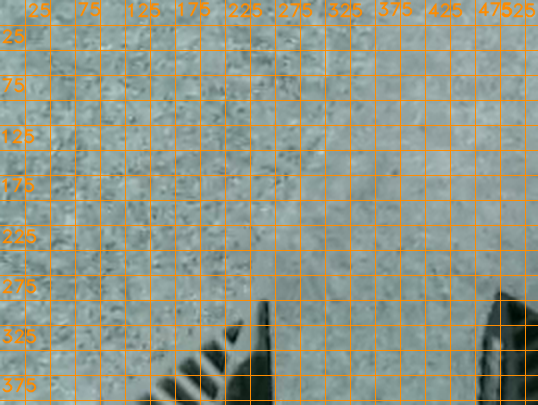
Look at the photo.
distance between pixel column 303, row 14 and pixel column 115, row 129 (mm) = 73
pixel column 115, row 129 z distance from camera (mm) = 301
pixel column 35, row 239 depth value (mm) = 296
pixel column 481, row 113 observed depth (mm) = 283
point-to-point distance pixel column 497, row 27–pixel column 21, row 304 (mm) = 176
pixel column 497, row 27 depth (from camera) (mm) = 290
